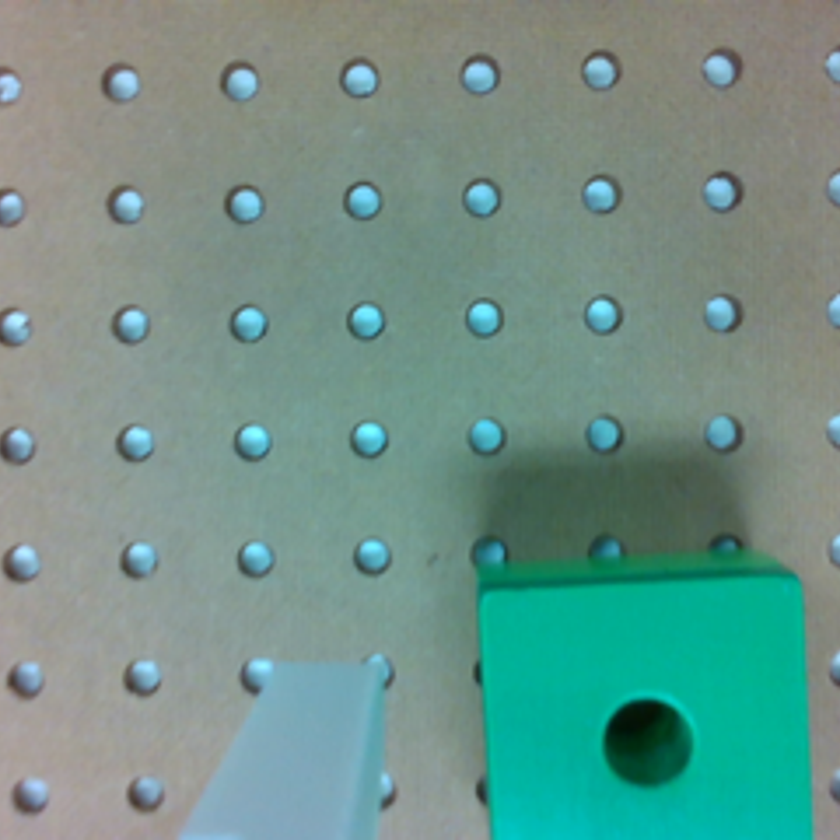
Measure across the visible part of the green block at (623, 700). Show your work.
Physical size ≈ 5.8 cm
Edge pixels: (483, 707), (805, 693)
Size in the image = sqrt((805 - 483)^2 + (707 - 693)^2) = 322 px
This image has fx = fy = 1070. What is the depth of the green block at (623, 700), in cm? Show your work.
Distance = focal length * physical size / size in the image = 1070 * 5.8 / 322 = 19.3 cm
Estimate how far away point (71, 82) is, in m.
0.225
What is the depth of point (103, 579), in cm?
22.8
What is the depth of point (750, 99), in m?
0.222
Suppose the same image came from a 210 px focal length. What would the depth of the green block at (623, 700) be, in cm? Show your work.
Distance = focal length * physical size / size in the image = 210 * 5.8 / 322 = 3.8 cm
